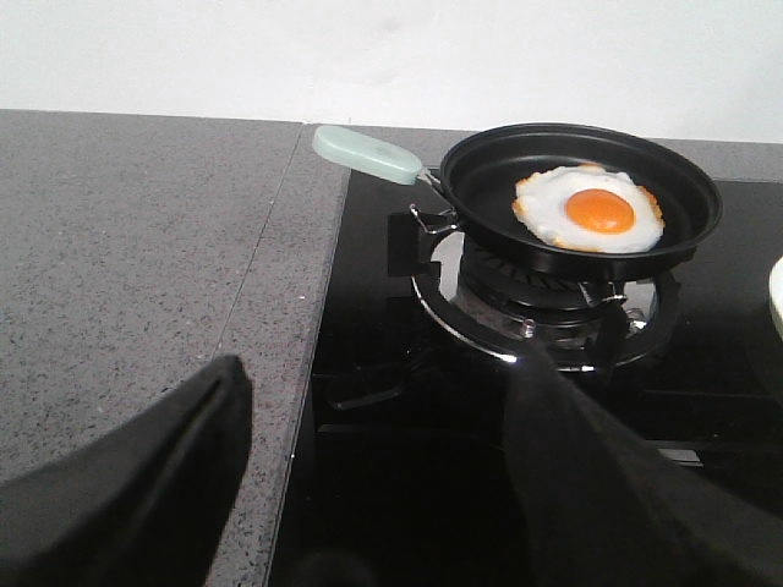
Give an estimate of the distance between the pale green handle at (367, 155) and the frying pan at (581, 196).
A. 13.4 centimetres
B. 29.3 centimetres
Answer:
A. 13.4 centimetres
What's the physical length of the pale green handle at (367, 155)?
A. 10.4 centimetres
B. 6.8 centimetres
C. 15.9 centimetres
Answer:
B. 6.8 centimetres
